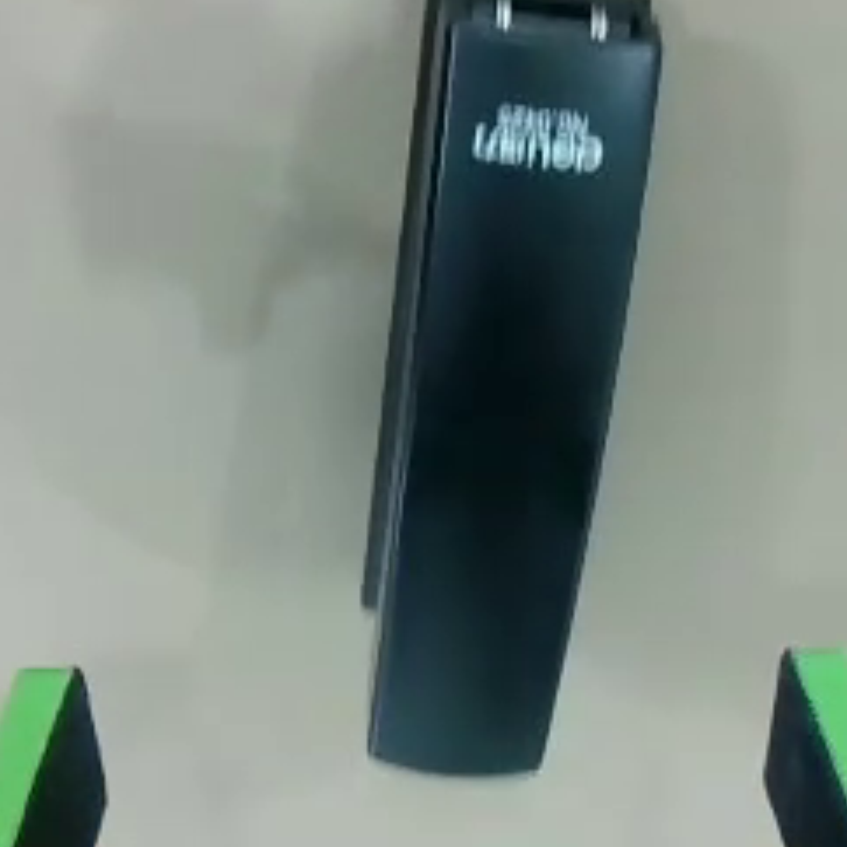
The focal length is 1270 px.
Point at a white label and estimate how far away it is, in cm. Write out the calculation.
Location: (530, 138)
Edge pixels: (473, 134), (599, 145)
Span in pixels = sqrt((599 - 473)^2 + (145 - 134)^2) = 126 px
True span ≈ 1.6 cm
Distance from the camera = focal length * true span / span in pixels = 1270 * 1.6 / 126 = 16.1 cm
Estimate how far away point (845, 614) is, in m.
0.24
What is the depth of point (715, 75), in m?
0.19
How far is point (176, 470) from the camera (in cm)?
22.6
